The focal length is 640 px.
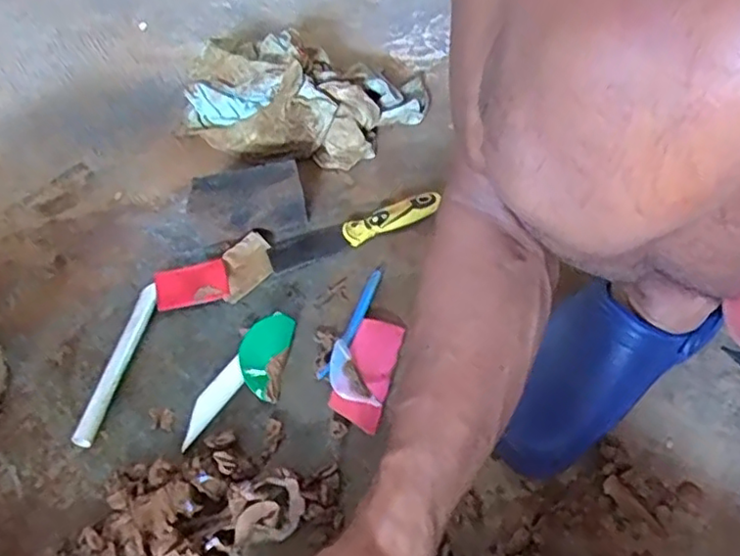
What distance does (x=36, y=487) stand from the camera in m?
0.536

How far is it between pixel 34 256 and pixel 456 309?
1.809 feet

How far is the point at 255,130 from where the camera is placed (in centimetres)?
75.9

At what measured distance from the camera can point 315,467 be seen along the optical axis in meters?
0.529

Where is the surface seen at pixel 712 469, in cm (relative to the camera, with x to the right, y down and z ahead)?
(27.5, 15.4, 51.2)

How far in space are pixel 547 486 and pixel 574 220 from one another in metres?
0.363

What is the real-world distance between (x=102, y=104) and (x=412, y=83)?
42.0cm

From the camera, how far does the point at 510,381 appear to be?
0.362 m

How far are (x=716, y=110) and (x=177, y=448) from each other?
1.651 ft

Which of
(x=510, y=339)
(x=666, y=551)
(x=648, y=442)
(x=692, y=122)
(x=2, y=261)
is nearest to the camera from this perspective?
(x=692, y=122)

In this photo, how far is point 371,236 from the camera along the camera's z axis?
67.7cm

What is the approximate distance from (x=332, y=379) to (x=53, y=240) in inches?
15.17

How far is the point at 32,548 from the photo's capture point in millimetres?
508

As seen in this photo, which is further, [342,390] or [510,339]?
[342,390]

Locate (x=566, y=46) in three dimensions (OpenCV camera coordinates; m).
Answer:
(0.053, -0.063, 0.173)

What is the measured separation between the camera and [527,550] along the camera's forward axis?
0.471 m

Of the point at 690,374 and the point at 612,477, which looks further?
the point at 690,374

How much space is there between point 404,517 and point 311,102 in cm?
53.6

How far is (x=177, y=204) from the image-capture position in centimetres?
72.4

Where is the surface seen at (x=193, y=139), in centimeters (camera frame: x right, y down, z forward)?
(-21.9, -17.2, 79.0)

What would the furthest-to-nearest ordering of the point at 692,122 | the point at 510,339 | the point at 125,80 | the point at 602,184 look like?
the point at 125,80
the point at 510,339
the point at 602,184
the point at 692,122

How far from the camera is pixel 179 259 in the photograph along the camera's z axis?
2.237ft
